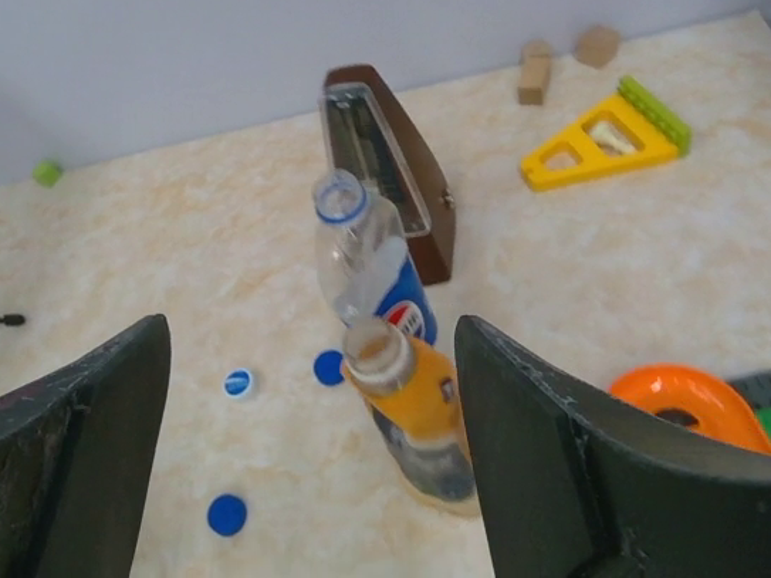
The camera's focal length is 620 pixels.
Euclidean distance, fingertips → the orange plastic bottle at pixel (x=401, y=375)? 156 millimetres.
Tell the distance of the fingers tips to the white-blue cap at pixel (x=237, y=382). 419 millimetres.
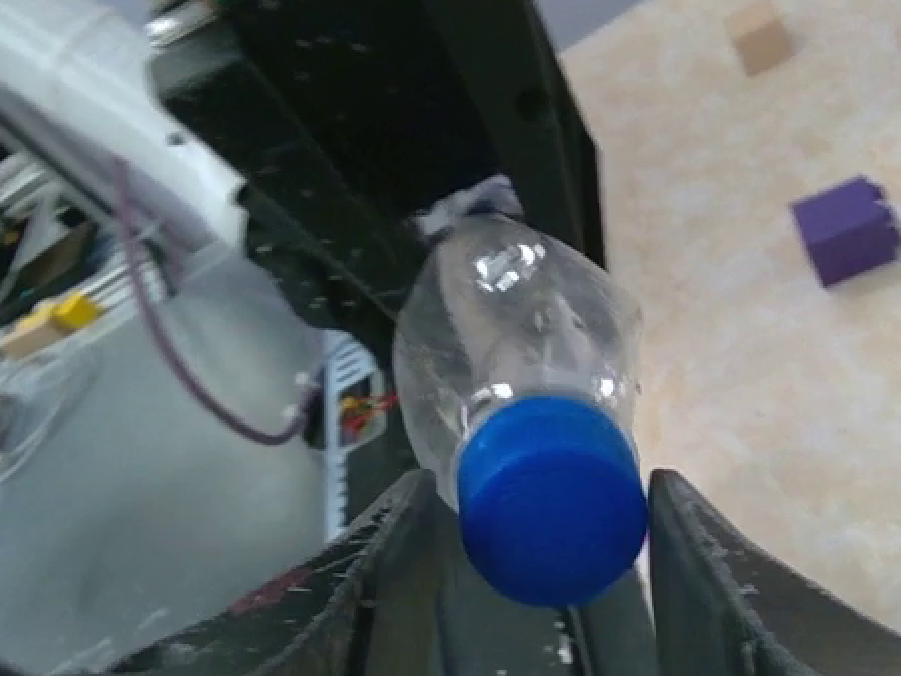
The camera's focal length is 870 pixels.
Euclidean distance, fingertips → the purple cube at pixel (x=847, y=232)? 296 millimetres.
Tell the distance of the fingers tips to the blue cap at pixel (x=546, y=475). 20 millimetres.
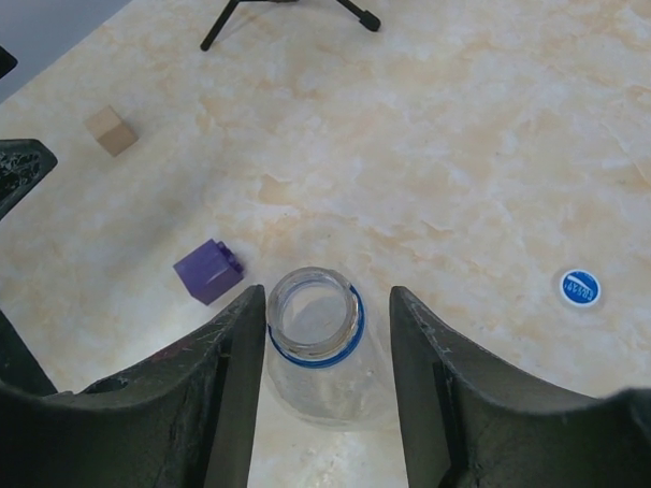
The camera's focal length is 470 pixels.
Euclidean distance, fingertips → the purple cube at pixel (x=208, y=270)? 236 millimetres.
Tell the distance of the fingers tips to the wooden cube at pixel (x=114, y=135). 383 millimetres.
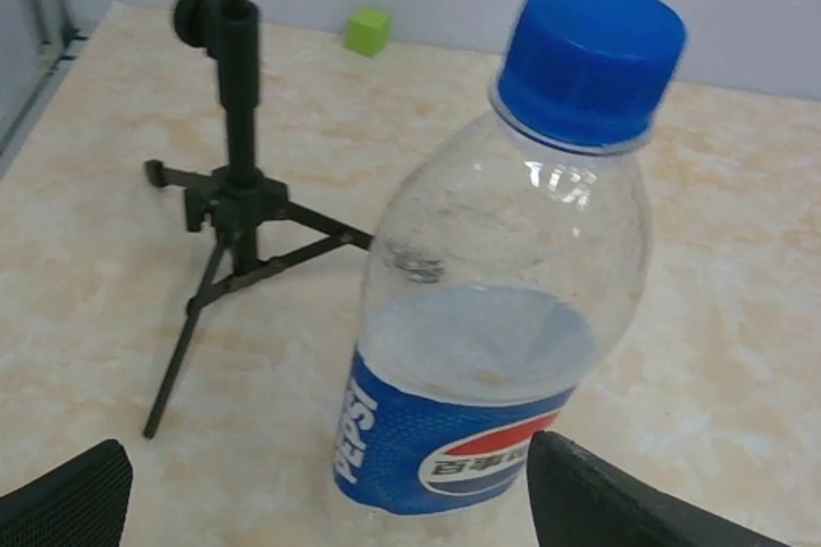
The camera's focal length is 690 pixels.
Euclidean distance, fingertips → the blue cap at pixel (x=601, y=37)? 94 millimetres.
